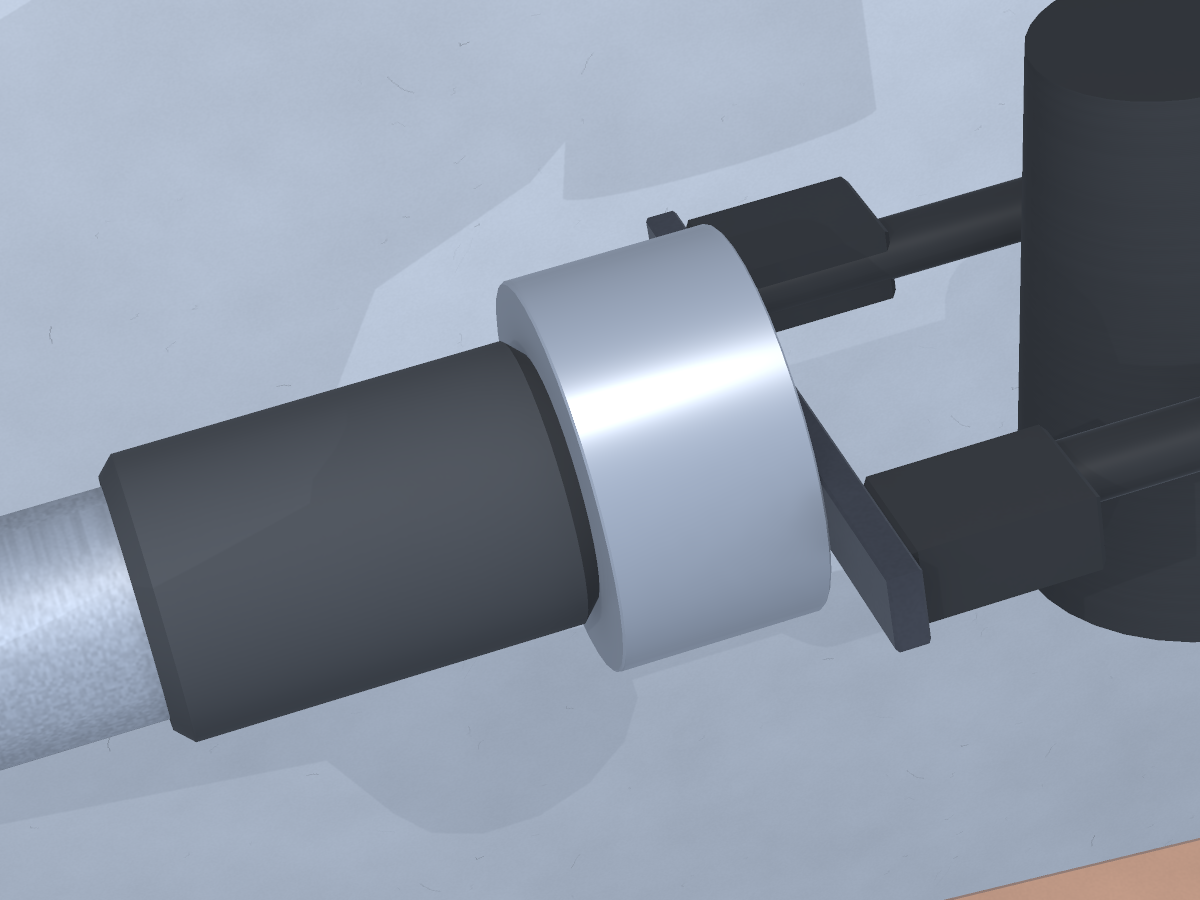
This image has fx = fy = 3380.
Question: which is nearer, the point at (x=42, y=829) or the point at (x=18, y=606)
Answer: The point at (x=18, y=606).

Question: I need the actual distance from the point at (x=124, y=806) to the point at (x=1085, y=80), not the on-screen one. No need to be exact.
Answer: Approx. 46 centimetres.

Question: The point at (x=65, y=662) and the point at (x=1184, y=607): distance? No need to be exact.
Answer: Approx. 19 centimetres.

